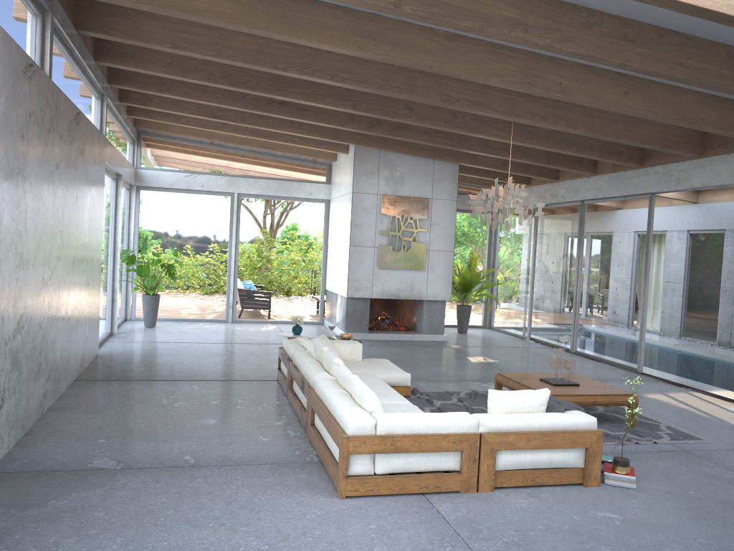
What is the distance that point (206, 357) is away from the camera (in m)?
9.07

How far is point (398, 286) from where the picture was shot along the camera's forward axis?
38.9 ft

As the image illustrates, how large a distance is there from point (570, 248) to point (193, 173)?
7.51m

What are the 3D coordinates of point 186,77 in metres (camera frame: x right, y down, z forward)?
(-2.25, -2.47, 7.93)

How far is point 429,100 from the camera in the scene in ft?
24.6

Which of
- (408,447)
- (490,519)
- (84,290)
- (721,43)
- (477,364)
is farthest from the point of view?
(477,364)

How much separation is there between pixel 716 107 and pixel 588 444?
15.0 feet

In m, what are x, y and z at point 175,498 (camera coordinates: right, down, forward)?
(-1.23, 1.43, 4.07)

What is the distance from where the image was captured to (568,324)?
38.3 feet

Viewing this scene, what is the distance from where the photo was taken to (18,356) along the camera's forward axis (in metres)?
4.94

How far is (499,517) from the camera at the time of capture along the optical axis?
4053 millimetres

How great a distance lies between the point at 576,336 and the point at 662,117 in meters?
5.30

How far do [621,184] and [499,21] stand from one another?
19.1 ft

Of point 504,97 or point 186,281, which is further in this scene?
point 186,281

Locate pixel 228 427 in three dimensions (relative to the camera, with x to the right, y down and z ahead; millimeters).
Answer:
(-1247, 1363, 5713)

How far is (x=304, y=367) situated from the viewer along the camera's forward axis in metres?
6.09

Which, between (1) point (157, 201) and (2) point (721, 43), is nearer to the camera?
(2) point (721, 43)

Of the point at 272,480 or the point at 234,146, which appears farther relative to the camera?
the point at 234,146

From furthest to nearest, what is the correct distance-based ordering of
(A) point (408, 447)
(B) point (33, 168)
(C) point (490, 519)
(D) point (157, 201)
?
(D) point (157, 201)
(B) point (33, 168)
(A) point (408, 447)
(C) point (490, 519)

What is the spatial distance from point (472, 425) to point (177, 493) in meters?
2.04

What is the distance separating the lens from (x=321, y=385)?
5279 mm

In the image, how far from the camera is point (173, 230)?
12865mm

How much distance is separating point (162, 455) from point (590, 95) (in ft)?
17.9
